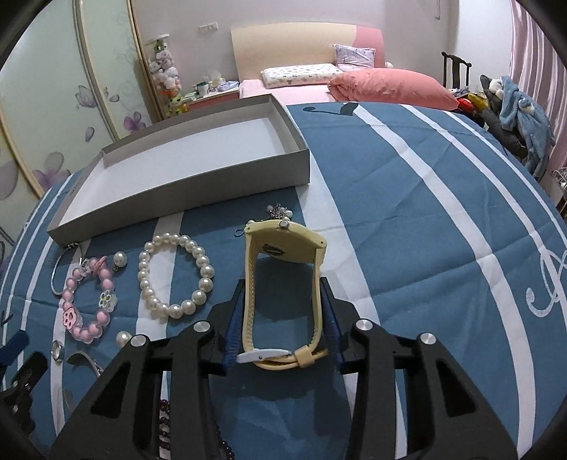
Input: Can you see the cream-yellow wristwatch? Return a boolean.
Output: True
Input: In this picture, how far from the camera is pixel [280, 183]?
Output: It's about 18.3 centimeters away.
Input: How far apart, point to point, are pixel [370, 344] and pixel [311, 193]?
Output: My estimate is 13.9 centimeters.
